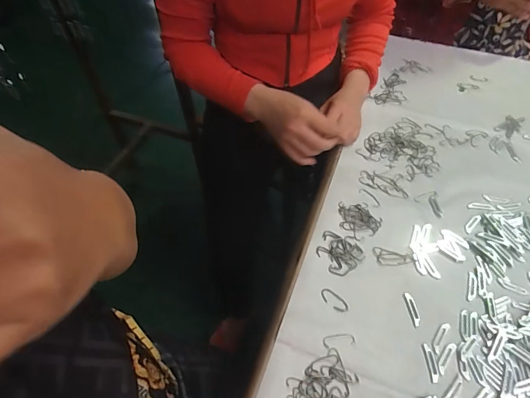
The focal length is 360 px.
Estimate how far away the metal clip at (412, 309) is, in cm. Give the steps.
Edge pixels: (406, 292), (418, 326)
Actual size ≈ 4.6 cm
Size in the image = √((418 − 406)² + (326 − 292)²) = 36 px
Depth = focal length × actual size ÷ size in the image = 360 × 4.6 ÷ 36 = 46.0 cm
